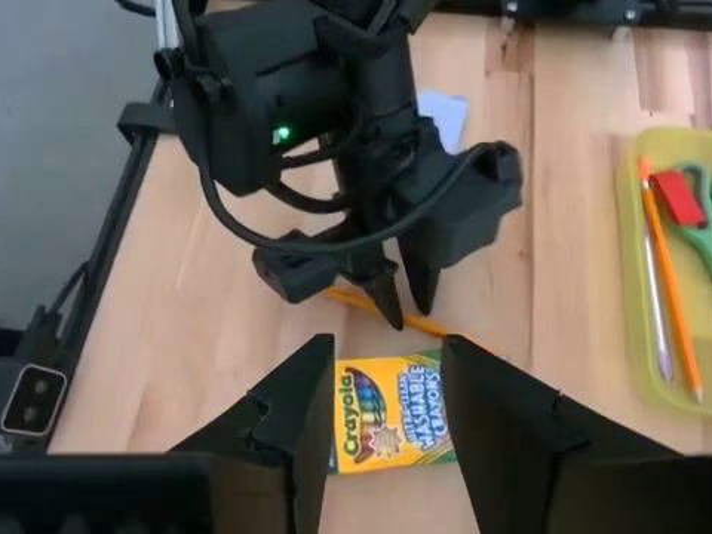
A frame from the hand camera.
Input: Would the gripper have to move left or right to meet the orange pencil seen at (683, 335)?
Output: right
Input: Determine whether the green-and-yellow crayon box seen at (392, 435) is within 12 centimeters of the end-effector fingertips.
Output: no
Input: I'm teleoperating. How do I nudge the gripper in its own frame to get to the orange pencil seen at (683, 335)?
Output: right: 22.9 centimeters, then down: 10.9 centimeters, then forward: 20.8 centimeters
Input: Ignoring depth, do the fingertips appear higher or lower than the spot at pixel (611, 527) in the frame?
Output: higher
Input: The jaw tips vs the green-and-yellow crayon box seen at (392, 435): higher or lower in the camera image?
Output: higher
